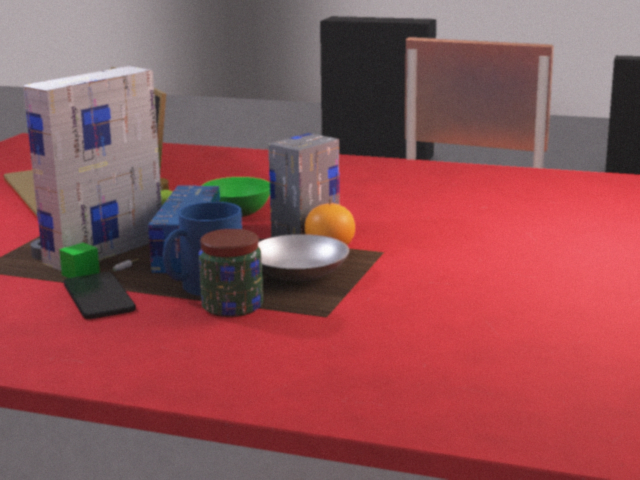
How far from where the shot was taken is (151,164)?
5.385 ft

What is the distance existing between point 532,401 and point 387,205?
74.2 centimetres

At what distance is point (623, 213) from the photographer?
178.5 centimetres

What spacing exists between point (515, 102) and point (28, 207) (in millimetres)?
1542

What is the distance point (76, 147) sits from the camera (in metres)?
1.523

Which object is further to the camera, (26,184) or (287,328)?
(26,184)

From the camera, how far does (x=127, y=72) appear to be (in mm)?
1586

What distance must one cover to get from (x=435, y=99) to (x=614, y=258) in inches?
59.10

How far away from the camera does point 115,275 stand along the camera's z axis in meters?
1.542

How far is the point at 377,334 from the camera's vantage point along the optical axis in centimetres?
133.1

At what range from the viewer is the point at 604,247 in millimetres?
1625

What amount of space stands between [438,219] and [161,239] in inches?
19.53

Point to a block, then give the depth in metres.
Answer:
(79, 260), 1.517 metres

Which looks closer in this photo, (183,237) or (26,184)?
(183,237)

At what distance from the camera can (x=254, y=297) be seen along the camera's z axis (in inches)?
54.69

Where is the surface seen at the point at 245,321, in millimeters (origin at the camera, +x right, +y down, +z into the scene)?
(-98, 107, 1376)

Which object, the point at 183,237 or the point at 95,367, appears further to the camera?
the point at 183,237

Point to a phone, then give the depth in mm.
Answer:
(99, 295), 1447 mm

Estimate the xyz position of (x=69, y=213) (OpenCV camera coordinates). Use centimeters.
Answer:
(-36.9, -3.9, 153.8)
